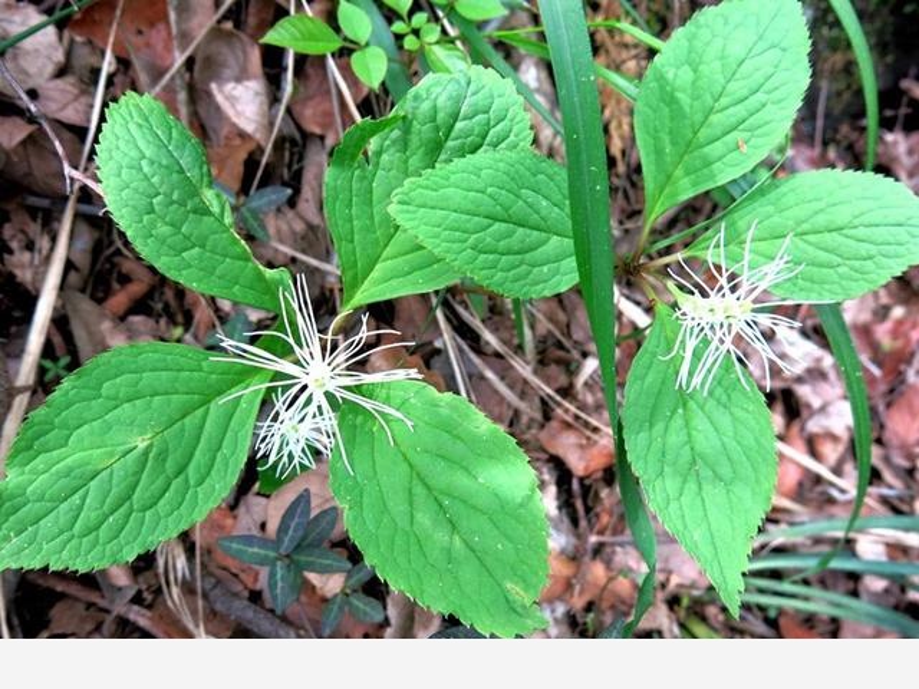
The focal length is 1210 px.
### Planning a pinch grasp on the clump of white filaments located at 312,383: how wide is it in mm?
52

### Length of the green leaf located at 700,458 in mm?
84

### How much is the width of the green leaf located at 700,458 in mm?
37

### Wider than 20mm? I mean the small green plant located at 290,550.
Yes

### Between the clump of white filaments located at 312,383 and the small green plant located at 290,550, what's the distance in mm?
79

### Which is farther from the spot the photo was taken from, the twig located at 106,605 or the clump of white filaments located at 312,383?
twig

